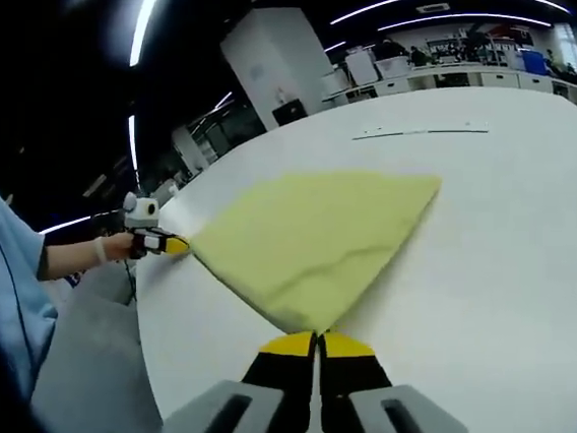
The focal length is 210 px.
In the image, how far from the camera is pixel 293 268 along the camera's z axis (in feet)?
0.583

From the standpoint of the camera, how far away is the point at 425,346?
8.3cm

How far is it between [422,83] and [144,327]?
296.6 cm

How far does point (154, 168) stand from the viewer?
4.896 meters

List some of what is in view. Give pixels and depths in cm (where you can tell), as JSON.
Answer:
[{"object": "garment", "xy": [312, 236], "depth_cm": 20.2}, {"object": "table", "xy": [515, 256]}]

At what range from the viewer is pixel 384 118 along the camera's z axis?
478 millimetres

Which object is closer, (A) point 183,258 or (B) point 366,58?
(A) point 183,258

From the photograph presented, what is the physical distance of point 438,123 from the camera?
314 mm

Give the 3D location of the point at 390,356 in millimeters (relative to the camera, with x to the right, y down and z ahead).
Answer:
(55, 78, 91)

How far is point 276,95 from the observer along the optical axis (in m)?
2.707

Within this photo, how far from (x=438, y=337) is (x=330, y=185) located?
0.224 meters

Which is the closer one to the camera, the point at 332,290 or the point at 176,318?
the point at 332,290

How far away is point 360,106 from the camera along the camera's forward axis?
2.496 ft

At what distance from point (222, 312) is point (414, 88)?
2.464 metres

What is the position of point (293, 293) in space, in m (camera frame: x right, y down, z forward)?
(0.003, 0.059, 0.157)

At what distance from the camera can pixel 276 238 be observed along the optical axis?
0.231m

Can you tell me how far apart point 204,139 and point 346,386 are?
6.323m
